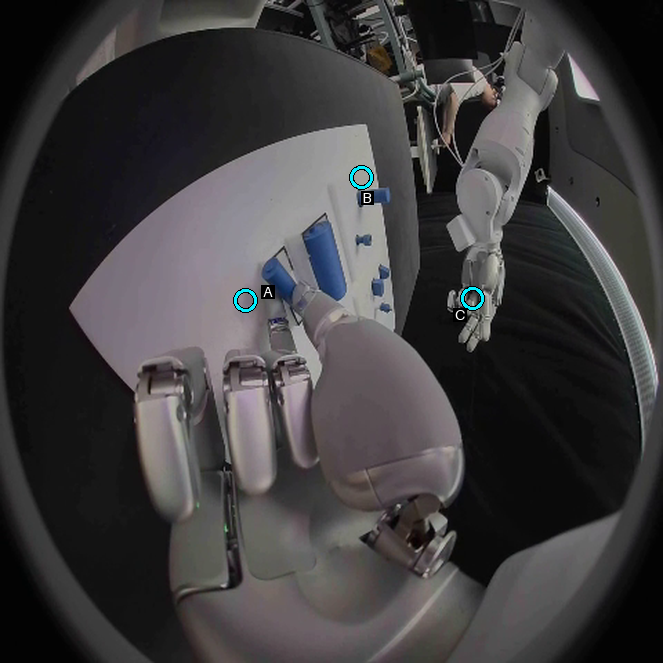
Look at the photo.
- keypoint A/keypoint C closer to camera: keypoint A
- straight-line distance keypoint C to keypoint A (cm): 40.0
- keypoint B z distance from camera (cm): 23.9
